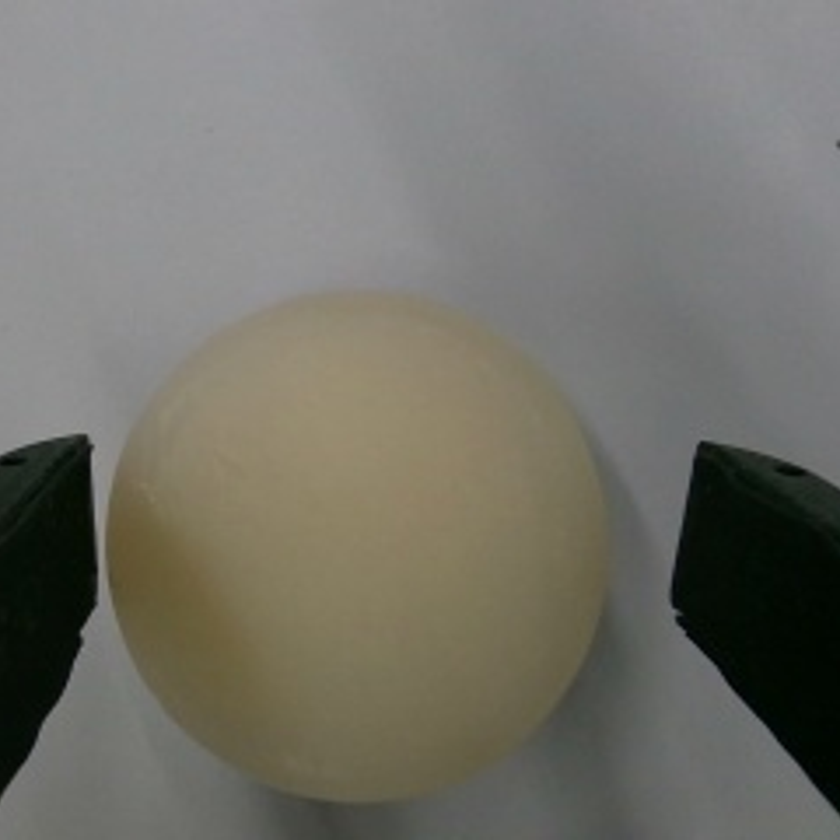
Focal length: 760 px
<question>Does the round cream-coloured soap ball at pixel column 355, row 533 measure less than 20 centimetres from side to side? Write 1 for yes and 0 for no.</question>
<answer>1</answer>
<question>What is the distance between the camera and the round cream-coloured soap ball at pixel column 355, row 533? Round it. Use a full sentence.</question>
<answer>The estimated depth of the round cream-coloured soap ball at pixel column 355, row 533 from the camera is 0.10 metres.</answer>
